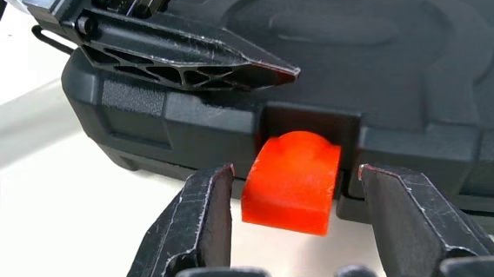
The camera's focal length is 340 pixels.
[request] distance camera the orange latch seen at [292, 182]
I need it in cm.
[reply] Approximately 11.5 cm.
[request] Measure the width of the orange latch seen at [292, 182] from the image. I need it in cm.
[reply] I'd estimate 3.0 cm.
